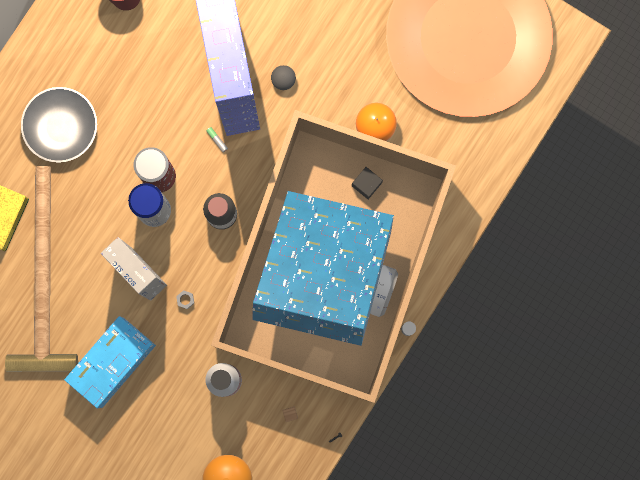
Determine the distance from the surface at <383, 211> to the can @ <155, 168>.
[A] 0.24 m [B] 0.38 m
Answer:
[B] 0.38 m
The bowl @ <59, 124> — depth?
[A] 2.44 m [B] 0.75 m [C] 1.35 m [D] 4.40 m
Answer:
[A] 2.44 m
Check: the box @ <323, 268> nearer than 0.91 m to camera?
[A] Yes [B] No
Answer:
[B] No
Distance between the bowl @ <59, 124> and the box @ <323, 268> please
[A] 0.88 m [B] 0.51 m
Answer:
[B] 0.51 m
